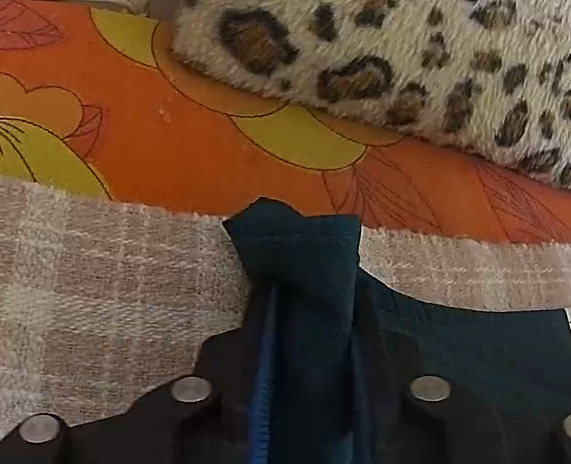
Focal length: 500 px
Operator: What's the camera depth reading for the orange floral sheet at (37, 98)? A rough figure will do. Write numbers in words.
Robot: Fourteen centimetres.
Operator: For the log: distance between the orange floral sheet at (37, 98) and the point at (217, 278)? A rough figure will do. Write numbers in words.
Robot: Eight centimetres.
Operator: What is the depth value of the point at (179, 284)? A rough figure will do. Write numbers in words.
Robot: Thirteen centimetres.
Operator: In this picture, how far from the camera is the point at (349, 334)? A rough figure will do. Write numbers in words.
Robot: Ten centimetres.
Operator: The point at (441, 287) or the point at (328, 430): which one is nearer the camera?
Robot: The point at (328, 430).
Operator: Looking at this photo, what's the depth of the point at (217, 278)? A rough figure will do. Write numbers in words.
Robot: Thirteen centimetres.
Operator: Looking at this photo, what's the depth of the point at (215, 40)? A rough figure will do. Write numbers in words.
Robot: Fifteen centimetres.
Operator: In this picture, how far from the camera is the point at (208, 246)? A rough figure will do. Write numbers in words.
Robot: Fourteen centimetres.
